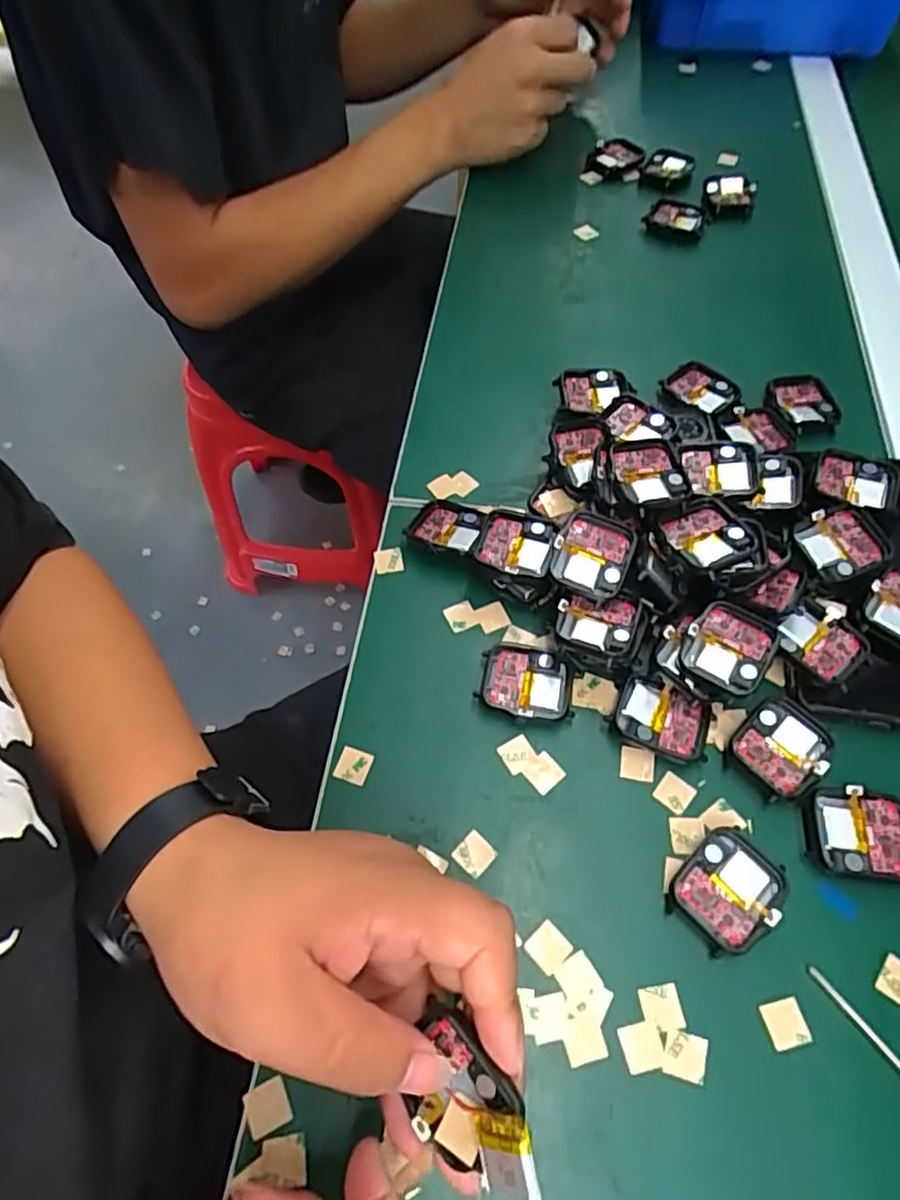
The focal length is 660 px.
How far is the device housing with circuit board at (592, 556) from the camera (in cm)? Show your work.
Opposite edges: (606, 517), (577, 594)
True size ≈ 4.1 cm
Apparent size = √((606 − 577)² + (594 − 517)²) = 82 px
Distance = focal length × true size / apparent size = 660 × 4.1 / 82 = 33.0 cm
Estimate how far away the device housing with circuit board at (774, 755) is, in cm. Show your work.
Opposite edges: (747, 714), (819, 782)
True size ≈ 4.6 cm
Apparent size = √((819 − 747)² + (782 − 714)²) = 99 px
Distance = focal length × true size / apparent size = 660 × 4.6 / 99 = 30.7 cm
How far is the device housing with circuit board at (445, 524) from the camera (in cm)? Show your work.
Opposite edges: (413, 518), (479, 536)
True size ≈ 3.9 cm
Apparent size = √((479 − 413)² + (536 − 518)²) = 68 px
Distance = focal length × true size / apparent size = 660 × 3.9 / 68 = 37.9 cm
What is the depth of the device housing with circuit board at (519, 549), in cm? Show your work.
Opposite edges: (478, 537), (551, 552)
True size ≈ 3.9 cm
Apparent size = √((551 − 478)² + (552 − 537)²) = 75 px
Distance = focal length × true size / apparent size = 660 × 3.9 / 75 = 34.3 cm
